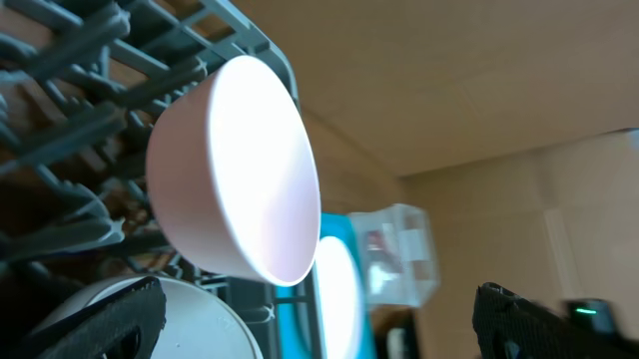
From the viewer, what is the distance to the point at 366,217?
2.000ft

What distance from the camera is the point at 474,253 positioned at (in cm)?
115.3

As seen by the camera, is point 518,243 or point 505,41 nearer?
point 505,41

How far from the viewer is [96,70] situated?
0.221 m

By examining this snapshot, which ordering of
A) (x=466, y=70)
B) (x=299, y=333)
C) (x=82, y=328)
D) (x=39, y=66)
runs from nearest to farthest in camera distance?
(x=82, y=328)
(x=39, y=66)
(x=299, y=333)
(x=466, y=70)

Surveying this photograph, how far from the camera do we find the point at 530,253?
107.8cm

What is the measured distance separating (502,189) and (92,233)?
1.248m

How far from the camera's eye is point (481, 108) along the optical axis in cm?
66.7

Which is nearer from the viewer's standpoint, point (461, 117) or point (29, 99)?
point (29, 99)

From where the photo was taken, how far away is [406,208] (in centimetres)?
67.8

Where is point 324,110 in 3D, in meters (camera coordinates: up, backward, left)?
(0.128, -0.590, -0.008)

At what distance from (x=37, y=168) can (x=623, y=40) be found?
26.89 inches

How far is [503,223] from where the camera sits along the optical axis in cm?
112.5

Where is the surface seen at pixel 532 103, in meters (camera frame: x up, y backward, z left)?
(0.161, -0.669, -0.442)

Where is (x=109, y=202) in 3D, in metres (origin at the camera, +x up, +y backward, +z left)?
(-0.015, -0.212, 0.139)

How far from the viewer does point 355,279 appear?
21.80 inches

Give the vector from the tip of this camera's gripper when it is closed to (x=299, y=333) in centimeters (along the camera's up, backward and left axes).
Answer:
(-15.5, -30.2, 2.5)

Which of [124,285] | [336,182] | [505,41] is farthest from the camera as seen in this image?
[336,182]

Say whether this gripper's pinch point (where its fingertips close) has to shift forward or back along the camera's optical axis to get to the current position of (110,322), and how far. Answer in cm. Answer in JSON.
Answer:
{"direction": "back", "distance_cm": 2.4}

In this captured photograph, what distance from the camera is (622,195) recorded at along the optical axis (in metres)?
0.984

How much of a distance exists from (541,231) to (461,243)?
0.254 meters

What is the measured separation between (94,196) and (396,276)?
19.39 inches

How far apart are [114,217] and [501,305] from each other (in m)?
0.229

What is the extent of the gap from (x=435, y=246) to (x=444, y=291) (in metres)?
0.162

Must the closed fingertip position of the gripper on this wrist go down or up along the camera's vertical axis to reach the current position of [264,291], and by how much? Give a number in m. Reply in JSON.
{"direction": "down", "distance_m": 0.060}

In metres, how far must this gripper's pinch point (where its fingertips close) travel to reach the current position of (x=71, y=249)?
0.118
